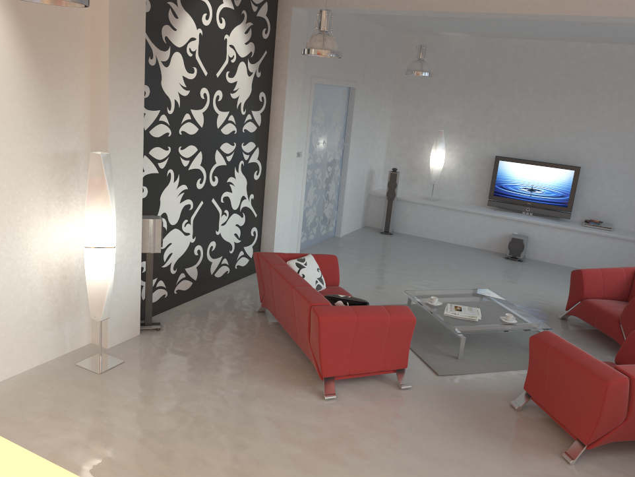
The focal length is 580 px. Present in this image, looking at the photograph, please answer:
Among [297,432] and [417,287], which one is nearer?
[297,432]

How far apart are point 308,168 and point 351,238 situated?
1.81 m

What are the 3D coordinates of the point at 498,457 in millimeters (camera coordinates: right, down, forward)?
(1285, 1557, 4161)

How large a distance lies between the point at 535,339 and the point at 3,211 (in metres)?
4.19

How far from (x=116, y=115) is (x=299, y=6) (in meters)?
2.99

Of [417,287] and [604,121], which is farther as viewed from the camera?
[604,121]

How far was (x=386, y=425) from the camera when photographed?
4.42 metres

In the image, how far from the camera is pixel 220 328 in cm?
585

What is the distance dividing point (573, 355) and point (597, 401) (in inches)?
15.4

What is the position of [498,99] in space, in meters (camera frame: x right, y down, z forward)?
(3.11, -2.38, 10.05)

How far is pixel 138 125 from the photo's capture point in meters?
5.02

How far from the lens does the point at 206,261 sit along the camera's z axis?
6.63 metres

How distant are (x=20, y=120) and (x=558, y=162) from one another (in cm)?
834

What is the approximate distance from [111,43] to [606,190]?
8.08 metres

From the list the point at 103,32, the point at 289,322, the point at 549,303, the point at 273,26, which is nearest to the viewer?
the point at 103,32

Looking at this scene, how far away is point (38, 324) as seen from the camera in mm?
4739

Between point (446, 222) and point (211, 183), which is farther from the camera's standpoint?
point (446, 222)

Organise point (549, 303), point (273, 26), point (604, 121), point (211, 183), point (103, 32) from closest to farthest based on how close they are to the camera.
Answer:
point (103, 32)
point (211, 183)
point (273, 26)
point (549, 303)
point (604, 121)

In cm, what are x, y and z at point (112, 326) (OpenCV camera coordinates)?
(-183, 79, 521)

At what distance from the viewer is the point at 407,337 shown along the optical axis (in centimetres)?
498

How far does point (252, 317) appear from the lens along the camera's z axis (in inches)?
245

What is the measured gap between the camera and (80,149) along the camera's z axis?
4.77m

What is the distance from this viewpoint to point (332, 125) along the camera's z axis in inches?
356
